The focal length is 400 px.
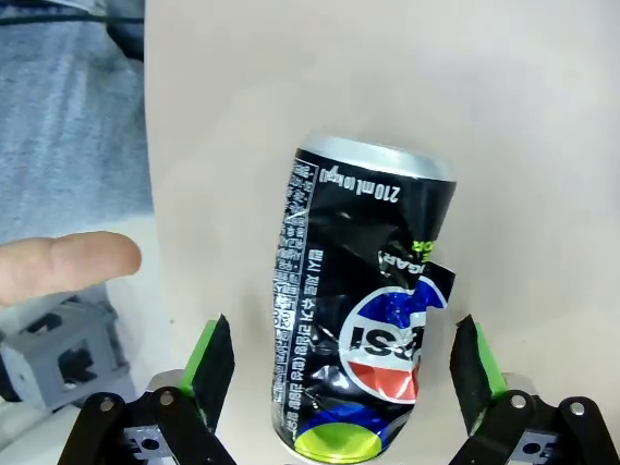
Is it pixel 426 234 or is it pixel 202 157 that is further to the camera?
pixel 202 157

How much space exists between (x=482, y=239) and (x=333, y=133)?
0.069 metres

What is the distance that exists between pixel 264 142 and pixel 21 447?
2.002 m

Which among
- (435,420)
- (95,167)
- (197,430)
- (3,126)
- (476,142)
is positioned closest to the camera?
(197,430)

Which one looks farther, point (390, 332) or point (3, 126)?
point (3, 126)

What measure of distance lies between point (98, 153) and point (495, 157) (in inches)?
10.04

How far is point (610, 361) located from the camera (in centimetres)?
12.8

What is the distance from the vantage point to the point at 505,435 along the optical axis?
7.8cm

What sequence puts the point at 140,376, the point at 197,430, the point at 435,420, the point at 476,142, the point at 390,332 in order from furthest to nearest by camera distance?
the point at 140,376
the point at 435,420
the point at 476,142
the point at 390,332
the point at 197,430

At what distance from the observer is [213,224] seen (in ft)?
0.570

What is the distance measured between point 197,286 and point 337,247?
10.1 cm

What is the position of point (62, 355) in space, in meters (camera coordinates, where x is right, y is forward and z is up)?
(-0.899, 1.193, -0.443)

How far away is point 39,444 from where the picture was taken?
131.9 centimetres

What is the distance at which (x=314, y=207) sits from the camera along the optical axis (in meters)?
0.105

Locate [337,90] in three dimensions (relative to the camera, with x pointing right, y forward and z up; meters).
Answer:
(0.010, 0.144, 0.054)

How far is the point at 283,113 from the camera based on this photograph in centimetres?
15.3

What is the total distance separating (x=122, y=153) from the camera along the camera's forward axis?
27.6 centimetres

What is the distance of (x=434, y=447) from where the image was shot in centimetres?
16.2

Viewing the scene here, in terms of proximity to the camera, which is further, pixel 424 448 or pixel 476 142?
pixel 424 448

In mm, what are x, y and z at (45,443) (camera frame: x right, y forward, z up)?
(-1227, 1341, -967)

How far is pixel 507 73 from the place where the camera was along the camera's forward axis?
122 millimetres

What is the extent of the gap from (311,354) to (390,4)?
126 mm

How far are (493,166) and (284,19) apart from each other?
0.326 feet
